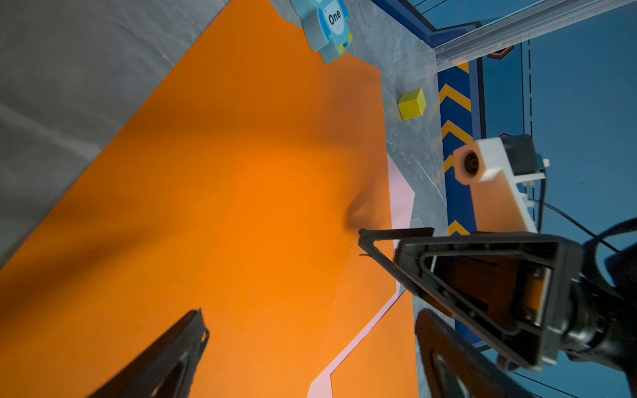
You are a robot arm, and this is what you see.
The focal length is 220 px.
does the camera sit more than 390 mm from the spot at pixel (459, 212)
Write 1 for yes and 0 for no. 1
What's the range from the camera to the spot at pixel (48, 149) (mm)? 94 mm.
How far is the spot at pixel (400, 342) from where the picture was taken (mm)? 342 mm.
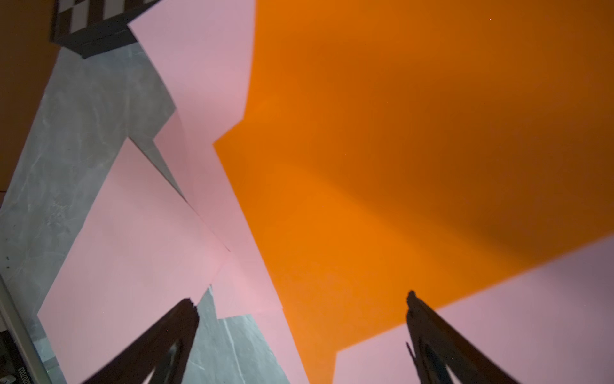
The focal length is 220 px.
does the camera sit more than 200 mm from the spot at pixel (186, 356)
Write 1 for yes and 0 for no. 0
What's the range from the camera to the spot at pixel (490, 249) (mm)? 146 mm.
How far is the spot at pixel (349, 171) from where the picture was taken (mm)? 182 mm.
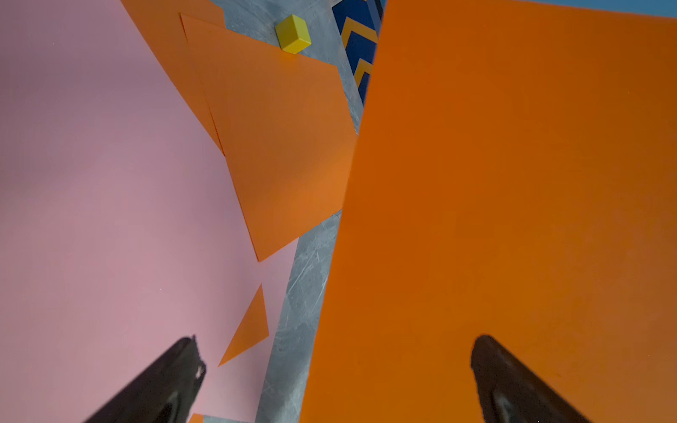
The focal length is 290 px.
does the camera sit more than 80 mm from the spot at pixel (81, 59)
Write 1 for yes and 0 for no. 1
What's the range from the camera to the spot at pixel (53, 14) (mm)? 158 mm.
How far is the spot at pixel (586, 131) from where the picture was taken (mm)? 130 mm.
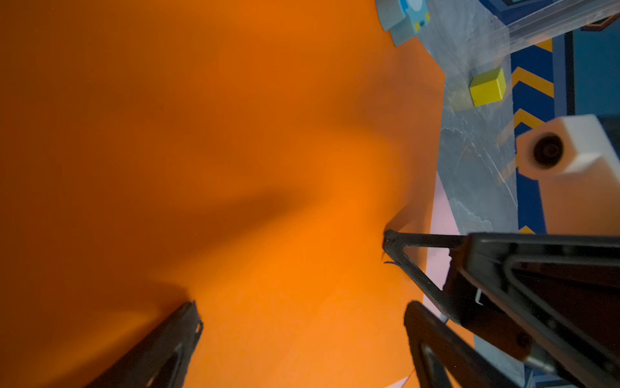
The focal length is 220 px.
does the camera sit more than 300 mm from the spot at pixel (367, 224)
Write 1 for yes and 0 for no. 0
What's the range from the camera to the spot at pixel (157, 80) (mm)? 89 mm.
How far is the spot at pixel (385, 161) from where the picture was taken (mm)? 182 mm.
